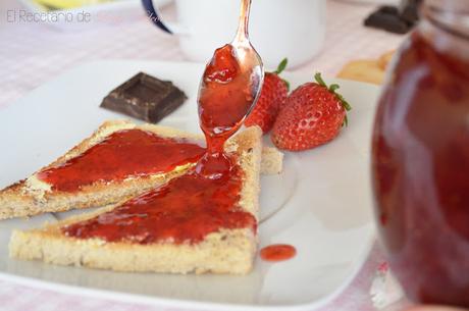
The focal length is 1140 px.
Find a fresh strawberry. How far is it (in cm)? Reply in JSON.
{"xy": [310, 116], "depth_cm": 52.0}
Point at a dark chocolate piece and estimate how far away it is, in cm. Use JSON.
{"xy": [145, 98], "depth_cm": 55.8}
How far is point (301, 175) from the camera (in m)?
0.498
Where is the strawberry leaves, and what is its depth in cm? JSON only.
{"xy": [334, 93], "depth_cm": 52.8}
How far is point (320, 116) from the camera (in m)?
0.518
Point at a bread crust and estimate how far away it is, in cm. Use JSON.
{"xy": [158, 253], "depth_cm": 43.4}
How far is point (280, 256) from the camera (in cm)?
44.0
